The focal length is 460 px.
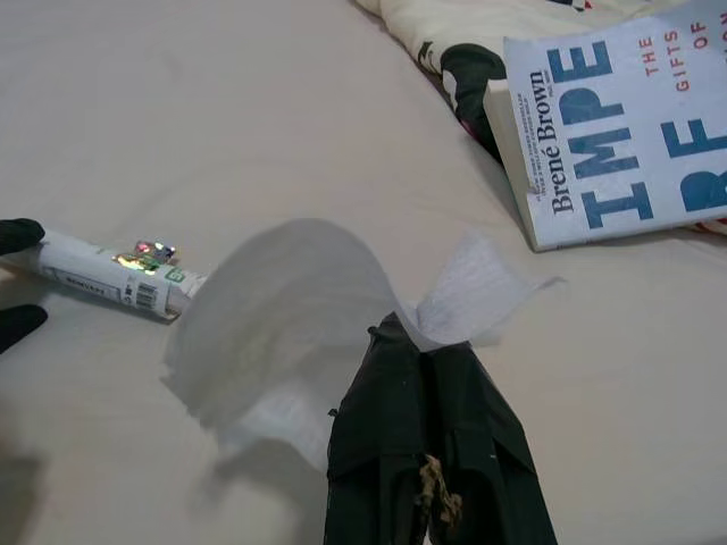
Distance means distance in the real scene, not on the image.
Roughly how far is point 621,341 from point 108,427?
24.2 centimetres

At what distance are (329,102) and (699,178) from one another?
0.281 metres

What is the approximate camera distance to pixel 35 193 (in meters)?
0.272

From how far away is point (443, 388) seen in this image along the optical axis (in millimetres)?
73

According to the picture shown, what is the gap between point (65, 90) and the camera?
0.371 m

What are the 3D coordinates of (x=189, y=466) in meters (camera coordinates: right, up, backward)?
(-0.066, -0.075, -0.173)

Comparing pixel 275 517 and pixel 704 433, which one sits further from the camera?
pixel 704 433

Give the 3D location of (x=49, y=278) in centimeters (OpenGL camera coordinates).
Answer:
(-16.3, -0.6, -23.7)

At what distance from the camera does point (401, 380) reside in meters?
0.072

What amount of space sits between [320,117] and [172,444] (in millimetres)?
284

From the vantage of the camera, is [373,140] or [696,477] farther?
[373,140]

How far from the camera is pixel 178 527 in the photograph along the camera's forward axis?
0.159 meters

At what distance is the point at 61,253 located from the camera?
0.763 ft

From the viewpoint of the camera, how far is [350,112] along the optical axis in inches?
15.49

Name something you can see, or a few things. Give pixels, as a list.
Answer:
- crumpled white tissue (283, 329)

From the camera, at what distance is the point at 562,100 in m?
0.299

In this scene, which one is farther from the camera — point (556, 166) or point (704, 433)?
point (556, 166)

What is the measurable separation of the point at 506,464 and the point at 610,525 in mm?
146
